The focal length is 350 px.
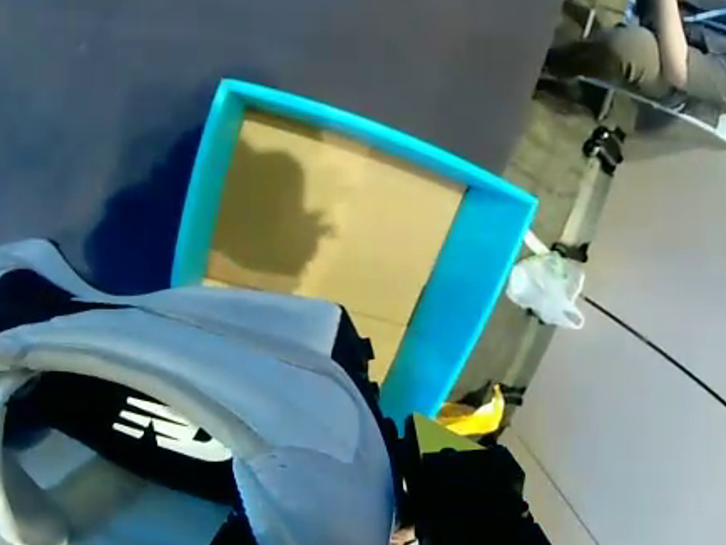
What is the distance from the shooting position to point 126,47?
0.922ft

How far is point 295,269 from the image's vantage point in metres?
0.428

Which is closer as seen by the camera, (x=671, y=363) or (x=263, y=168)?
(x=263, y=168)

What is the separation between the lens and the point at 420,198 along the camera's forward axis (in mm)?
426

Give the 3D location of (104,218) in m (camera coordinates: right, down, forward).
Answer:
(-0.324, -0.071, 0.351)

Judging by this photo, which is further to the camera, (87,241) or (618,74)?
(618,74)

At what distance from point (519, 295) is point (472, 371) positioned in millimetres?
463

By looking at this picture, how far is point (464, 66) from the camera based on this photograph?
14.84 inches

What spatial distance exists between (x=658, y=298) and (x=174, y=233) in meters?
1.467

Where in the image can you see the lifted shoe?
[158,412]

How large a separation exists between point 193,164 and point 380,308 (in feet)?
0.990

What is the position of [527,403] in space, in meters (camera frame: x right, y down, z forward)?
(0.865, 0.691, 1.623)

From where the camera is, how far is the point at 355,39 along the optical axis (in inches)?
13.49

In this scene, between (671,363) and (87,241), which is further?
(671,363)

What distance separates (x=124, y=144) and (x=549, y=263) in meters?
1.529

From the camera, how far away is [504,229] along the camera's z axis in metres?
0.344

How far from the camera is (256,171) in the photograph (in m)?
0.374

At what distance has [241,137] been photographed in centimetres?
35.4
